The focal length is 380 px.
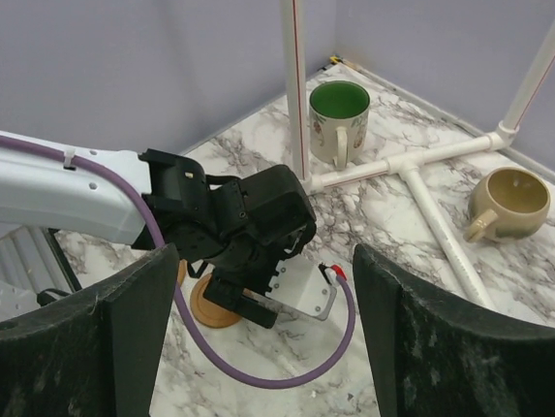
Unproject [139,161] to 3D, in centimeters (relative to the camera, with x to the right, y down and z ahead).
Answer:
(-11.0, -3.8, 30.4)

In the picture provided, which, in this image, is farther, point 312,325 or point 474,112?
point 474,112

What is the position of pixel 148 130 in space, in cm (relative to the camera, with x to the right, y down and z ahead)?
(-24.5, -14.8, 71.9)

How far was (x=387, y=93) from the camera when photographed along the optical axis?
0.81 m

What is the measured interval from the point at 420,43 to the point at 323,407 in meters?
0.66

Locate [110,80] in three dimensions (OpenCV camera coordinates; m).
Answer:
(-0.272, -0.208, 0.613)

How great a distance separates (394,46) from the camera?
777mm

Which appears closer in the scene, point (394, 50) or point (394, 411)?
point (394, 411)

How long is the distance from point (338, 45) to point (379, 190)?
1.437 feet

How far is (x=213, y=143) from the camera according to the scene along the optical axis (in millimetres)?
765

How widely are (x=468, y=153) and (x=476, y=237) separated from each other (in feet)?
0.70

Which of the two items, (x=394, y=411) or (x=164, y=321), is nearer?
(x=394, y=411)

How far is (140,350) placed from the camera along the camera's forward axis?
10.9 centimetres

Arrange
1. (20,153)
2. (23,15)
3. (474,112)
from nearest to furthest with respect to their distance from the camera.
1. (20,153)
2. (23,15)
3. (474,112)

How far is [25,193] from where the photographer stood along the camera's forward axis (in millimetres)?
247

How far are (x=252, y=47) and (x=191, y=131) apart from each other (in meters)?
0.21

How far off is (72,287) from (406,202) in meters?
0.56

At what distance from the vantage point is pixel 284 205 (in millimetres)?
348

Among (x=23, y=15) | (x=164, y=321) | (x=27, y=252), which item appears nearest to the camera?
(x=164, y=321)

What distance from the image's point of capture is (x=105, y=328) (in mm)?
90

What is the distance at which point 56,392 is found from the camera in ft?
0.23

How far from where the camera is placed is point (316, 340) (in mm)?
521
